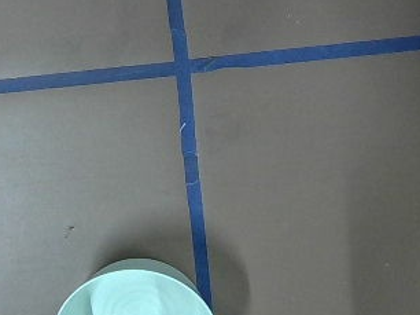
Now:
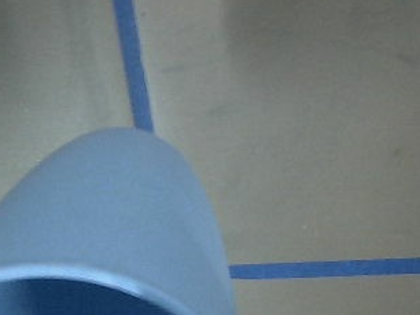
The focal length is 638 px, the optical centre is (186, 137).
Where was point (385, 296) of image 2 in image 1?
[351, 76]
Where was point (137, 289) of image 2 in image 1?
moved
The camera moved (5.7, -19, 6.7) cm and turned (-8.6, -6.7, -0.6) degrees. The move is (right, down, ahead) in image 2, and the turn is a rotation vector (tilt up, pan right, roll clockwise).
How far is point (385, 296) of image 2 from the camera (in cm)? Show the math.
Same point in image 1: (351, 76)
Lens distortion: small
Without the rotation = (351, 76) rotated by (8.6, 6.7, 0.6) degrees = (440, -25)
Parallax in y = -25 - 296 = -321 px
Pixels from centre = -25 - 137 = -162 px
Depth = (focal length * move down - pixels from centre * move ahead) / parallax = (638 * (-19) - (-162) * 6.7) / (-321) = (-12122 - (-1085.4)) / (-321) = -11036.6 / (-321) = 34.4 cm
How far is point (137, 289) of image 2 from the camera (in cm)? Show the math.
Same point in image 1: it moved, so can't triangulate
Depth by eye ~ 11.8 cm
